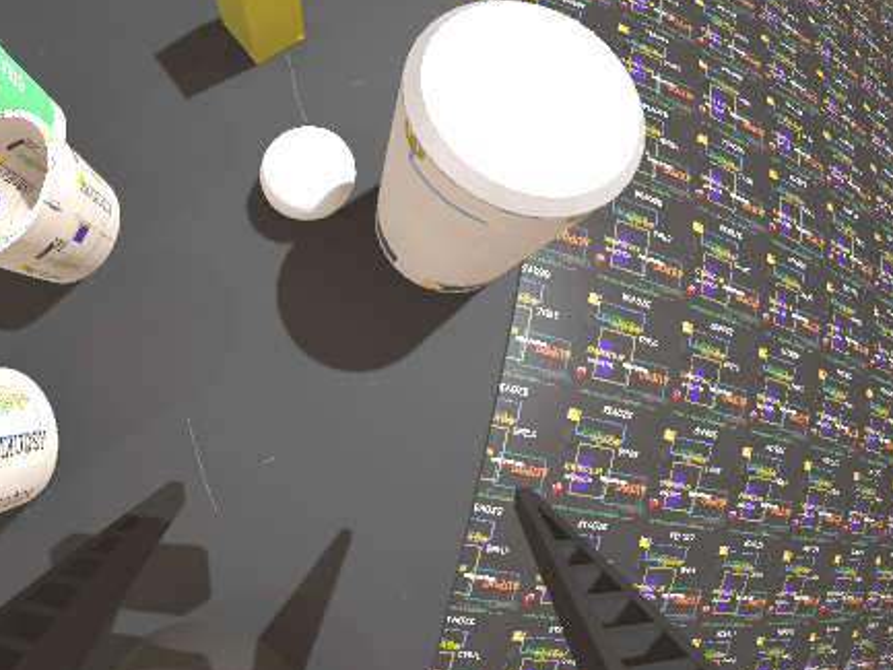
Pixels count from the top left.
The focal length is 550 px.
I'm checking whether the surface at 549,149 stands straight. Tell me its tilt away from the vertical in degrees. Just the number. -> 90
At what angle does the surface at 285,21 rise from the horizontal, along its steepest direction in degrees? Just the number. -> 90
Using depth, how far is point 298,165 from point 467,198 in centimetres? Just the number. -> 9.7
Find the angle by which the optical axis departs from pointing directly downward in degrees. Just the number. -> 12
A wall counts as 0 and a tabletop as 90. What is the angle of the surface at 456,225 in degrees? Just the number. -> 0
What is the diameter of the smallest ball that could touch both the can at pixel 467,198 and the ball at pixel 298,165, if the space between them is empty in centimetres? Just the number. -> 1.1
